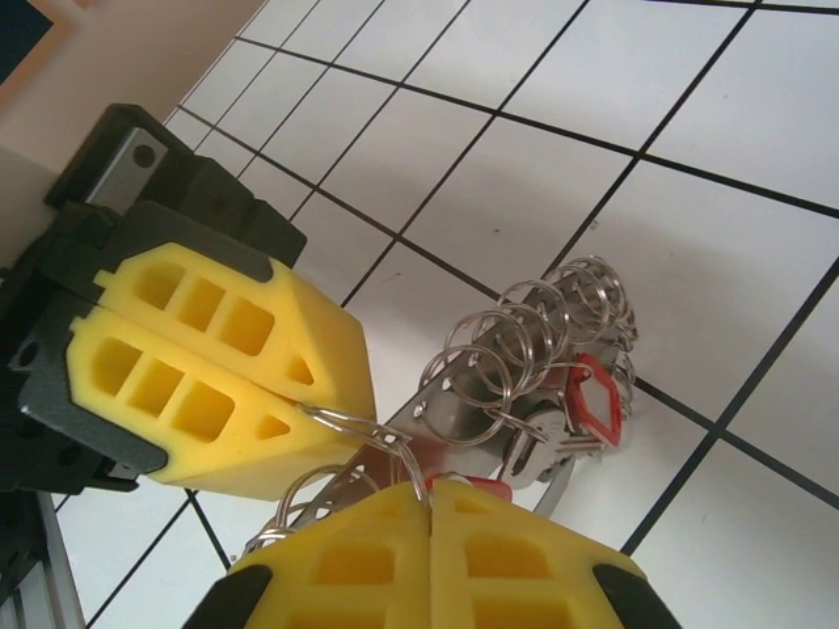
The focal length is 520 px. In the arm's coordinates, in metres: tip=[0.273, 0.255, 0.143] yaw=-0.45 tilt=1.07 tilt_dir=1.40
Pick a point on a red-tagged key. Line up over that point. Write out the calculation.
Red-tagged key: pixel (601, 387)
Where the gripper would land: (590, 571)
Gap right in the image ~ 0.024 m
Gap up in the image ~ 0.046 m
Image right, in the arm's axes = (cos(yaw), sin(yaw)) = (cos(-0.45), sin(-0.45)) = (0.900, -0.435)
Image up, in the arm's axes = (-sin(yaw), cos(yaw)) = (0.435, 0.900)
Move = gap right * image right + gap up * image up = 0.024 * (0.900, -0.435) + 0.046 * (0.435, 0.900) = (0.042, 0.031) m
Goal = tip + move = (0.273, 0.255) + (0.042, 0.031) = (0.315, 0.286) m
Length of the move = sqrt(0.042**2 + 0.031**2) = 0.052 m
Already lined up (within 0.02 m)? 0.052 >= 0.02, so no
